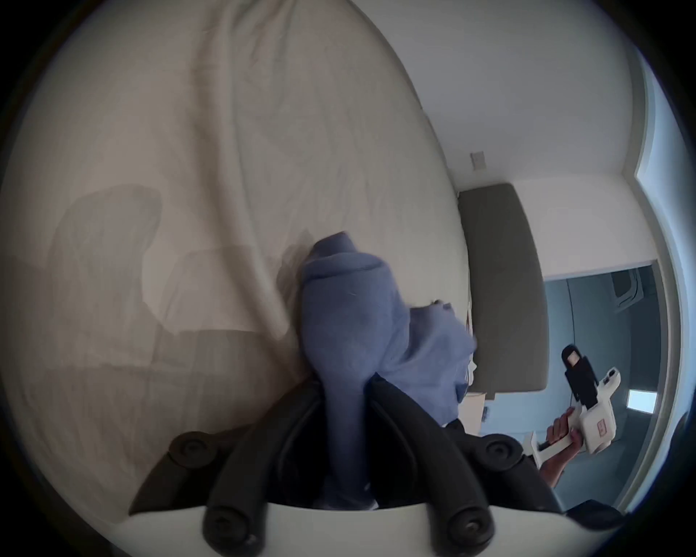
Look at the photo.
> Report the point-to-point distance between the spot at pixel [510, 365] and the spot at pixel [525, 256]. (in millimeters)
678 millimeters
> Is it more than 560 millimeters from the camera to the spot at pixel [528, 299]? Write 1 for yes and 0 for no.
1
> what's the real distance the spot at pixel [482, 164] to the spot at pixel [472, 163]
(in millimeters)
79 millimeters
